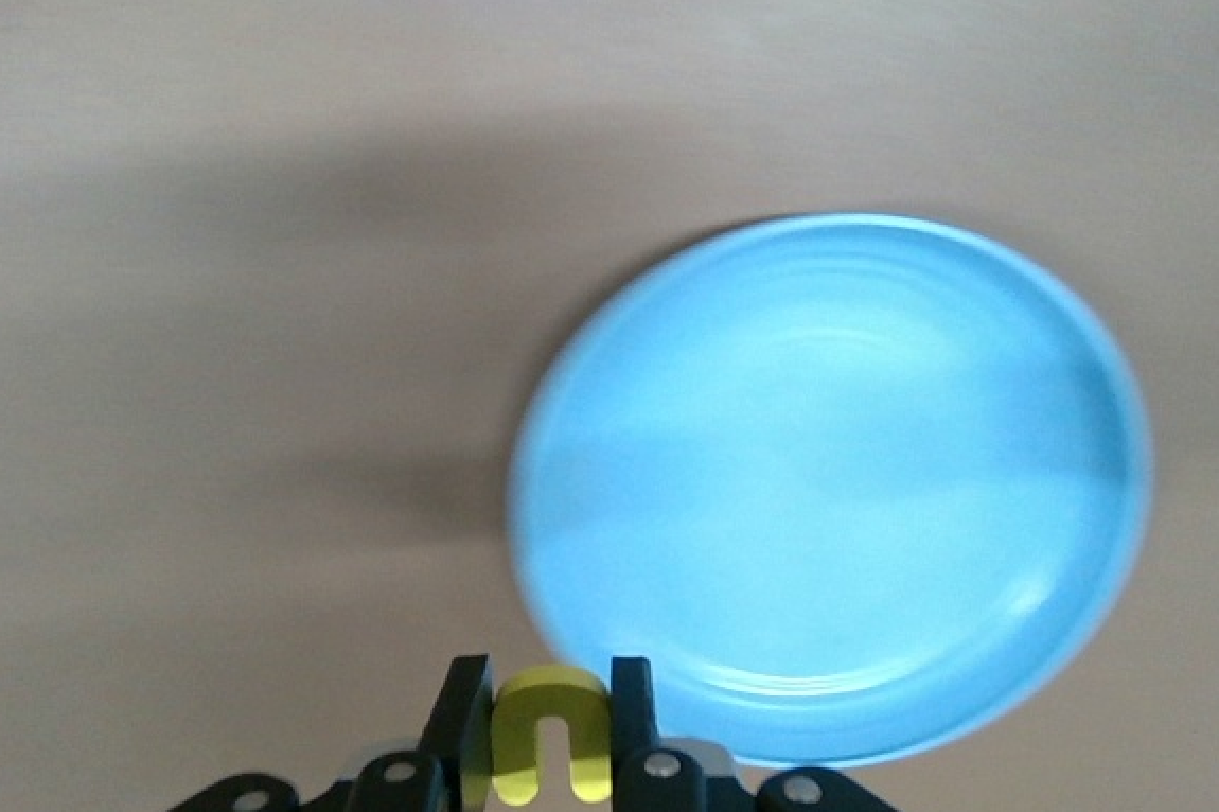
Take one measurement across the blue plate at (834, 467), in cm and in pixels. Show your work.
Real size ≈ 20.0 cm
Opposite edges: (511, 489), (1147, 489)
Apparent size = 1147 - 511 = 636 px
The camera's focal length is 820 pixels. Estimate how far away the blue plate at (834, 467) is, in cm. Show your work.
Depth = focal length * real size / apparent size = 820 * 20.0 / 636 = 25.8 cm
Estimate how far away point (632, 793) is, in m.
0.110
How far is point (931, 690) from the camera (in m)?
0.292
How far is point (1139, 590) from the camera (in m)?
0.295
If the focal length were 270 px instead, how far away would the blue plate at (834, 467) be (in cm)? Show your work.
Depth = focal length * real size / apparent size = 270 * 20.0 / 636 = 8.5 cm
